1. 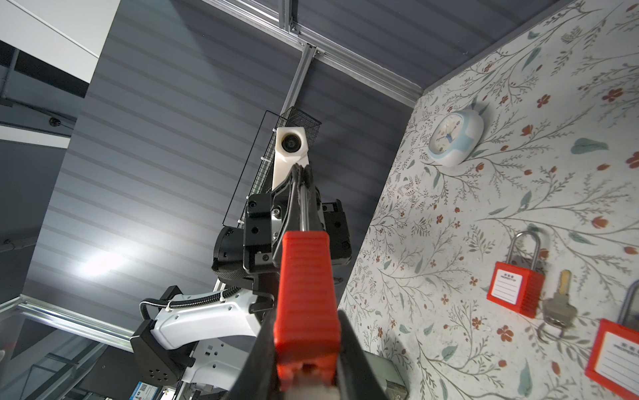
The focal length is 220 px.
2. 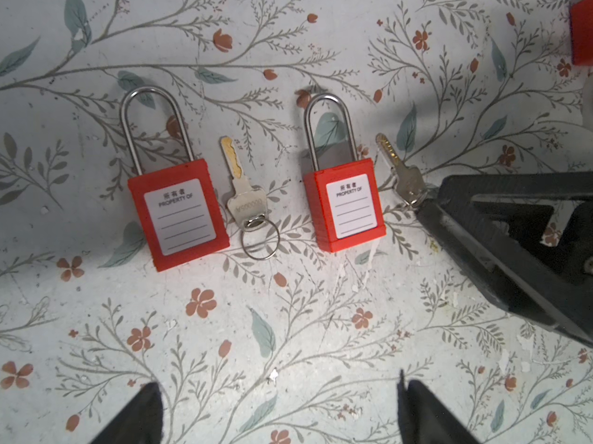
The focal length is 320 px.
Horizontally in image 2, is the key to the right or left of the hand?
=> right
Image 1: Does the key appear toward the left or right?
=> right
